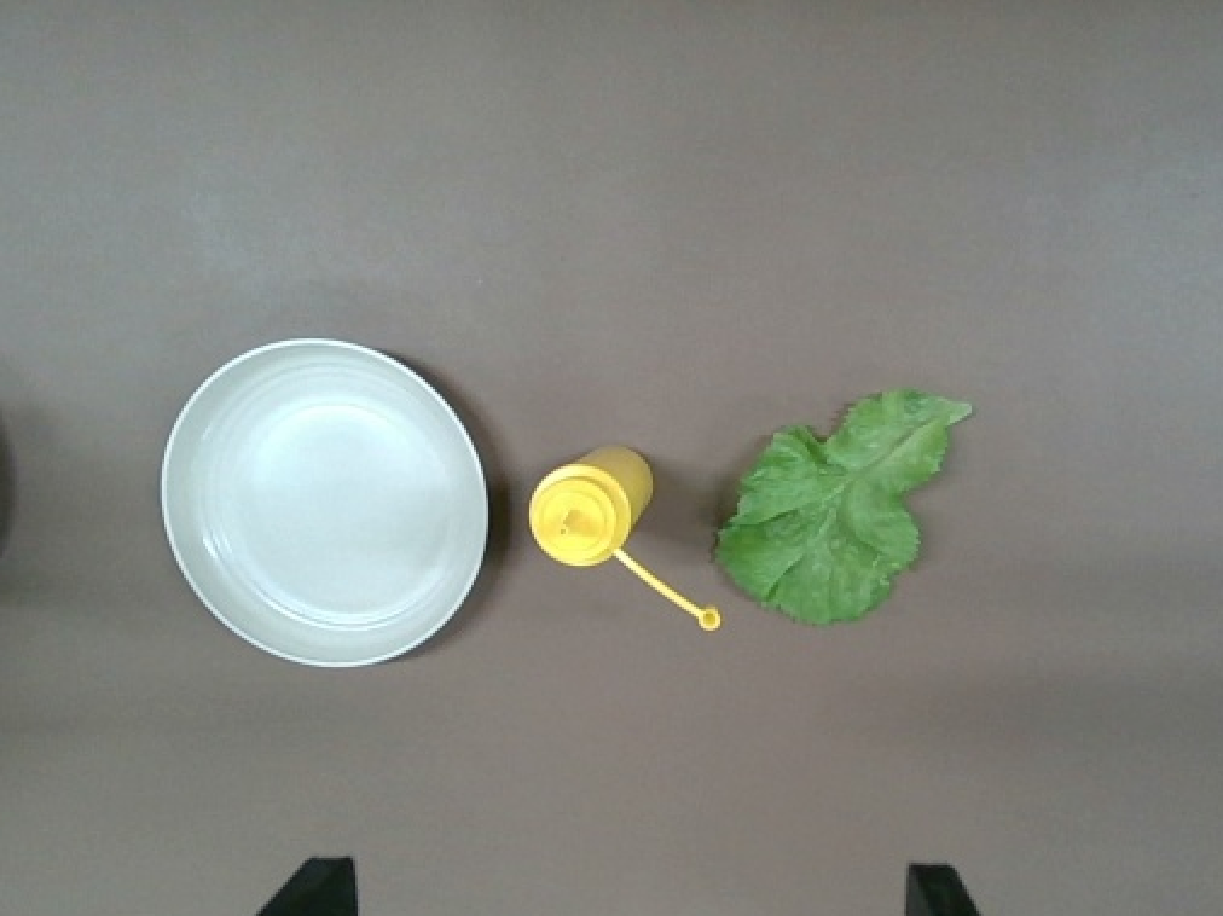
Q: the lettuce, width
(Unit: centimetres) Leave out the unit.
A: 10.3
